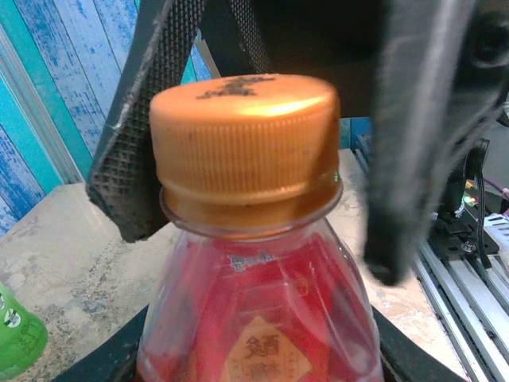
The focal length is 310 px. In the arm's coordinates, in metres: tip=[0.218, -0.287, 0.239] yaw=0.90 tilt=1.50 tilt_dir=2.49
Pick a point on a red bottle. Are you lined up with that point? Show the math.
Red bottle: at (262, 311)
Spot straight below the gripper: below the picture
Offset right in the picture ≈ 0.008 m
Offset up in the picture ≈ -0.032 m, ignoring height (the point only appears above the landing spot because of the viewpoint)
Picture right, in the arm's axes = (cos(yaw), sin(yaw)) = (cos(0.90), sin(0.90)) = (0.622, 0.783)
Picture up, in the arm's axes = (-sin(yaw), cos(yaw)) = (-0.783, 0.622)
Move = offset right × picture right + offset up × picture up = 0.008 × (0.622, 0.783) + (-0.032) × (-0.783, 0.622) = (0.030, -0.014) m
New position = tip + move = (0.218, -0.287) + (0.030, -0.014) = (0.248, -0.301) m
Length of the move = √(0.030² + (-0.014)²) = 0.033 m
Lined up (within 0.02 m)? 0.033 ≥ 0.02, so no
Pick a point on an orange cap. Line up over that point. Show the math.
Orange cap: at (242, 146)
Spot straight below the gripper: below the picture
Offset right in the picture ≈ 0.010 m
Offset up in the picture ≈ -0.029 m, ignoring height (the point only appears above the landing spot because of the viewpoint)
Picture right, in the arm's axes = (cos(yaw), sin(yaw)) = (cos(0.90), sin(0.90)) = (0.622, 0.783)
Picture up, in the arm's axes = (-sin(yaw), cos(yaw)) = (-0.783, 0.622)
Move = offset right × picture right + offset up × picture up = 0.010 × (0.622, 0.783) + (-0.029) × (-0.783, 0.622) = (0.029, -0.010) m
New position = tip + move = (0.218, -0.287) + (0.029, -0.010) = (0.247, -0.297) m
Length of the move = √(0.029² + (-0.010)²) = 0.031 m
Lined up before moving (within 0.02 m)? 0.031 ≥ 0.02, so no
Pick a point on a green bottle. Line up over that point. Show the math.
Green bottle: at (16, 335)
Spot straight below the gripper: below the picture
Offset right in the picture ≈ -0.300 m
Offset up in the picture ≈ 0.137 m
Picture right, in the arm's axes = (cos(yaw), sin(yaw)) = (cos(0.90), sin(0.90)) = (0.622, 0.783)
Picture up, in the arm's axes = (-sin(yaw), cos(yaw)) = (-0.783, 0.622)
Move = offset right × picture right + offset up × picture up = -0.300 × (0.622, 0.783) + 0.137 × (-0.783, 0.622) = (-0.294, -0.150) m
New position = tip + move = (0.218, -0.287) + (-0.294, -0.150) = (-0.076, -0.437) m
Length of the move = √((-0.294)² + (-0.150)²) = 0.330 m
Lined up before moving (within 0.02 m)? 0.330 ≥ 0.02, so no
